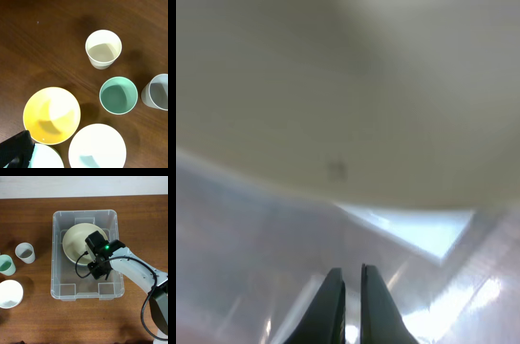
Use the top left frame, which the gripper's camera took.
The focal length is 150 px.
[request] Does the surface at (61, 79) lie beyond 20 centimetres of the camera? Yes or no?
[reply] yes
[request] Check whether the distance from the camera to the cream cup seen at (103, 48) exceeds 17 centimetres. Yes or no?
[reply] yes
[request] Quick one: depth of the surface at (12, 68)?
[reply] The camera is 41.3 centimetres from the surface at (12, 68).
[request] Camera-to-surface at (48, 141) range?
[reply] 33.8 centimetres.
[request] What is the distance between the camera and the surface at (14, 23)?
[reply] Roughly 43.9 centimetres from the viewpoint.
